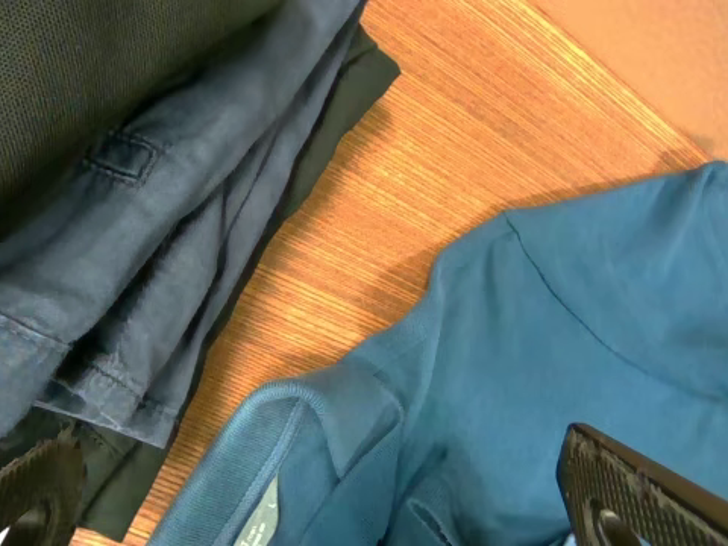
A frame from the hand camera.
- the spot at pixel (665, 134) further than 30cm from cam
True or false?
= True.
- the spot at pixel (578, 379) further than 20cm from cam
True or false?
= True.
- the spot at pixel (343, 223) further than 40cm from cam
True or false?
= False.
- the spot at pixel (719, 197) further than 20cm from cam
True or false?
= True.
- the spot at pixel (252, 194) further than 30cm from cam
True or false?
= False.
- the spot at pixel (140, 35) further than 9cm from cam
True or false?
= True.
